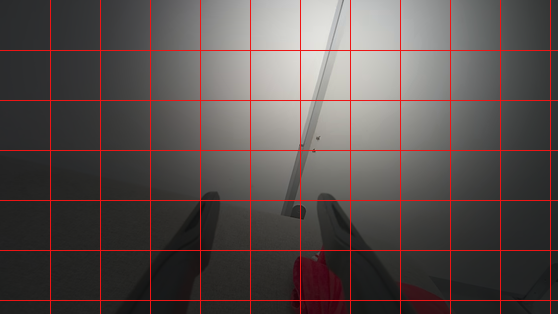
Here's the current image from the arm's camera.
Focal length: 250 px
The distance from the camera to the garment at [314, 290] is 11 inches.
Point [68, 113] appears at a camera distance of 19 inches.
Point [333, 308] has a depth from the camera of 10 inches.
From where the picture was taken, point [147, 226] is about 14 inches away.
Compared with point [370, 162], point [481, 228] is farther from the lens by 4 inches.
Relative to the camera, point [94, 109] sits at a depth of 20 inches.
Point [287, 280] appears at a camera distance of 12 inches.
